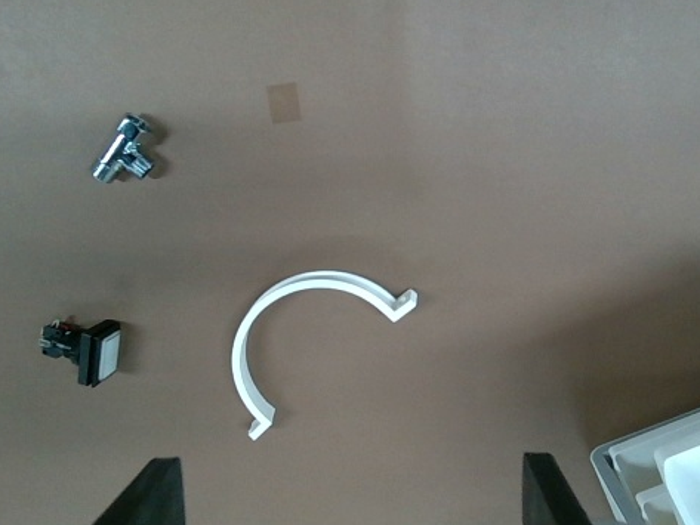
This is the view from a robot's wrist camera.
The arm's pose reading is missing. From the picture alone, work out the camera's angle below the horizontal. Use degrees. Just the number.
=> 72
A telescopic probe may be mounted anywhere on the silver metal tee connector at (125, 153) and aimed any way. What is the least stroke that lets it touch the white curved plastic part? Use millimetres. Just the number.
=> 135
